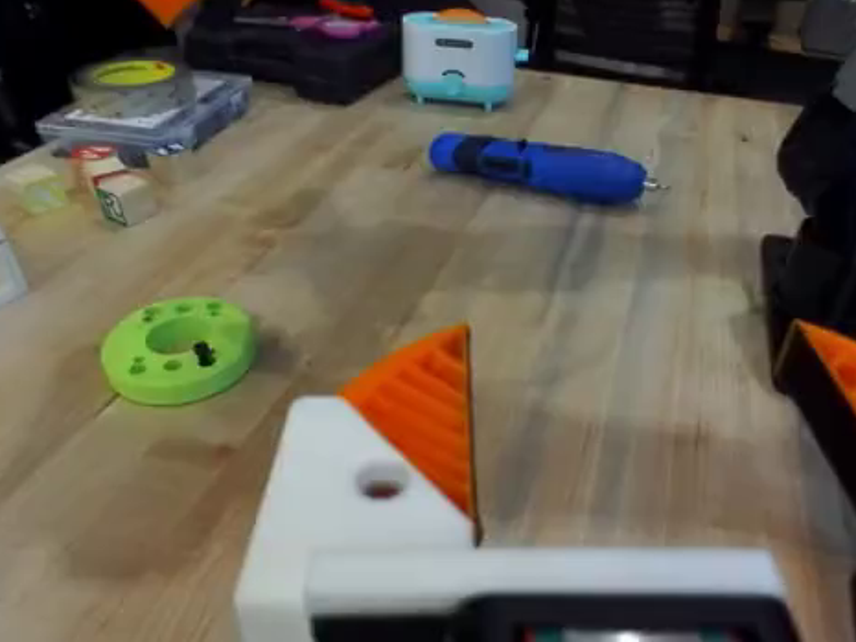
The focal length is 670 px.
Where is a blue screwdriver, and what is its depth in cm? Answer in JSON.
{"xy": [593, 175], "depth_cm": 59.4}
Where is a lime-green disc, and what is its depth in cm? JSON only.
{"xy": [179, 346], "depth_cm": 43.3}
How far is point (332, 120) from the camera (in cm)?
75.8
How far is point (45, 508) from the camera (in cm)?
33.3
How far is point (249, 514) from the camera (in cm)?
33.6
